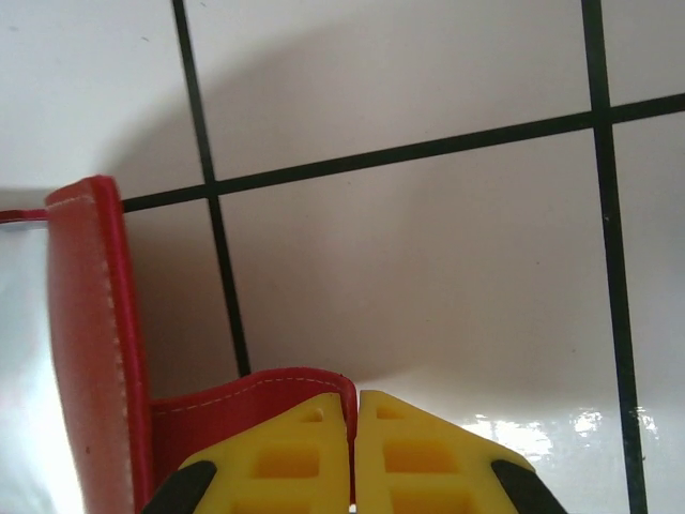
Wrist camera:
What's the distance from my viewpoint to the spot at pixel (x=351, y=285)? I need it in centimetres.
Roughly 11.3 centimetres.
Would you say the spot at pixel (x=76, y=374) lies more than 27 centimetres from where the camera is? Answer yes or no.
no
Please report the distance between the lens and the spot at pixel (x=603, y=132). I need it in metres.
0.096 metres.
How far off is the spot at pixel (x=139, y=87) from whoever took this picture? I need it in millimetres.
The depth is 119 millimetres.
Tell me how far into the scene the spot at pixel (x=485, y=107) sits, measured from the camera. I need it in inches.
4.0 inches.
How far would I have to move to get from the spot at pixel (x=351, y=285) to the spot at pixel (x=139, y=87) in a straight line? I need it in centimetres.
The distance is about 8.2 centimetres.
